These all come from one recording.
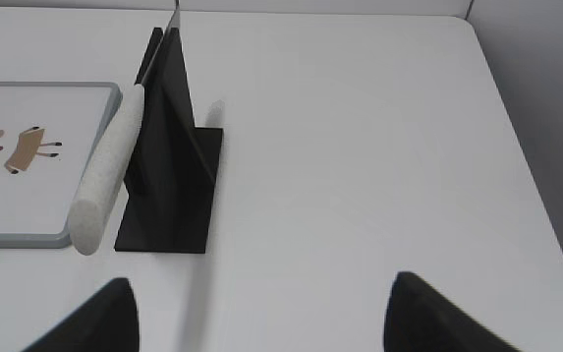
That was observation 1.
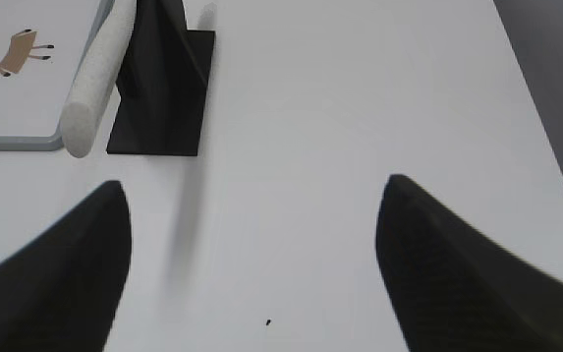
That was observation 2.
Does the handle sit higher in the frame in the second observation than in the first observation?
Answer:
Yes.
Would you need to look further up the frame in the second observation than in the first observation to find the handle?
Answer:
Yes.
